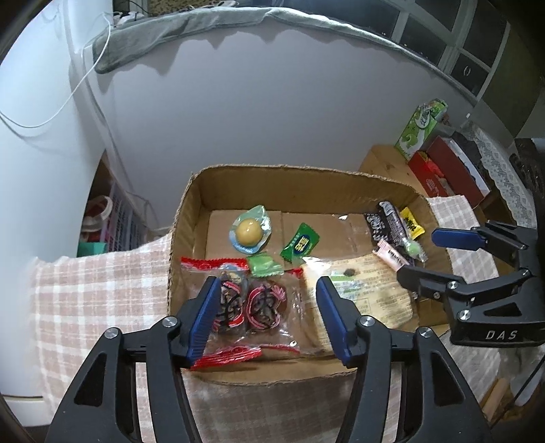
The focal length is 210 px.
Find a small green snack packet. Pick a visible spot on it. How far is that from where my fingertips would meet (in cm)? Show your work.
Where the fingertips would meet: pixel (268, 281), depth ≈ 13.1 cm
Small green snack packet: pixel (305, 239), depth ≈ 21.2 cm
Ahead = object depth - fingertip depth = 21.2 - 13.1 = 8.1 cm
Right of the fingertips ≈ 3.8 cm
Down from the fingertips ≈ -2.2 cm
Total distance = √(ahead² + right² + down²) = √(8.1² + 3.8² + (-2.2)²) = 9.2 cm
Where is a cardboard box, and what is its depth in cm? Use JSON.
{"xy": [316, 197], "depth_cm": 21.5}
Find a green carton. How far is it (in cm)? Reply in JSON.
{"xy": [426, 116], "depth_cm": 54.8}
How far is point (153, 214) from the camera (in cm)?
77.7
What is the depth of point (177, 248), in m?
0.143
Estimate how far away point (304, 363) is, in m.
0.136
